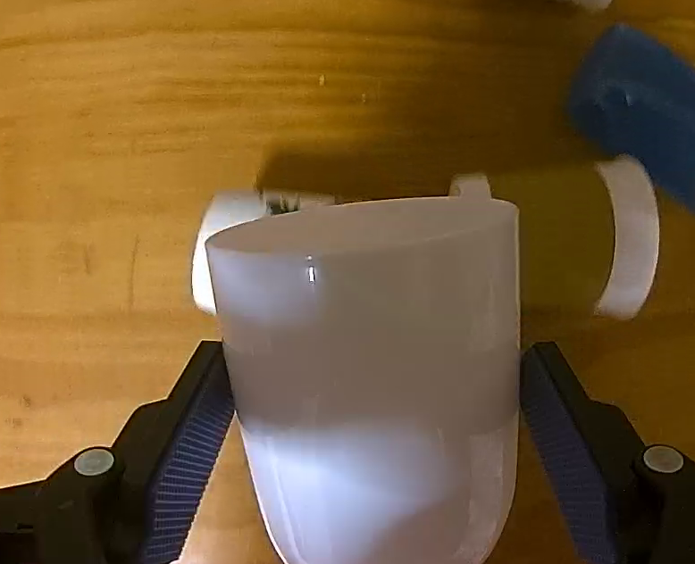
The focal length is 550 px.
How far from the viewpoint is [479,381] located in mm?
97

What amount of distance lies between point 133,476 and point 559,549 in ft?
0.84

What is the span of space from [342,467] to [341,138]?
0.626 ft

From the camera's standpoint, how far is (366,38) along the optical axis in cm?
26.3

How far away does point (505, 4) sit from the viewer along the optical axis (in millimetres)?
271

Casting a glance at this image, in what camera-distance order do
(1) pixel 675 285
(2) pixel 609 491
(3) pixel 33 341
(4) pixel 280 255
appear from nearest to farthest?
(2) pixel 609 491 → (4) pixel 280 255 → (3) pixel 33 341 → (1) pixel 675 285

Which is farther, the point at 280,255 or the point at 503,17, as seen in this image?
the point at 503,17

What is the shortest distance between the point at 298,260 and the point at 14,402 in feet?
0.76

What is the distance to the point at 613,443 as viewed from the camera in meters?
0.08

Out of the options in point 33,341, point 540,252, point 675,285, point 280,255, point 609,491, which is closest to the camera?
point 609,491

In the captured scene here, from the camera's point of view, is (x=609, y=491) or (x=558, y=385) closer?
(x=609, y=491)

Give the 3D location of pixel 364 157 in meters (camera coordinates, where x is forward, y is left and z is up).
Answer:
(0.259, -0.008, 0.060)

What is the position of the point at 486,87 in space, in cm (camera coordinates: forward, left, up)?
(26.6, -7.2, 10.1)

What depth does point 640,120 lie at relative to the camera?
0.23 meters

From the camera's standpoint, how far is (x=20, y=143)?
24.5cm

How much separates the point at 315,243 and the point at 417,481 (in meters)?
0.05

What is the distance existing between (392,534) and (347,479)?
0.059 feet

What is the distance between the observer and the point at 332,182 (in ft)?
0.84

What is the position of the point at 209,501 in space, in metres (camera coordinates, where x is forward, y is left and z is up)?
(0.244, 0.066, -0.106)

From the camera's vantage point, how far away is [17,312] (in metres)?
0.24

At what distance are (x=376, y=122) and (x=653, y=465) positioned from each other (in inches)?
8.72

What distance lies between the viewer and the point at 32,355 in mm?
240

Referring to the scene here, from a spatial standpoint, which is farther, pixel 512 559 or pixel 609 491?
pixel 512 559
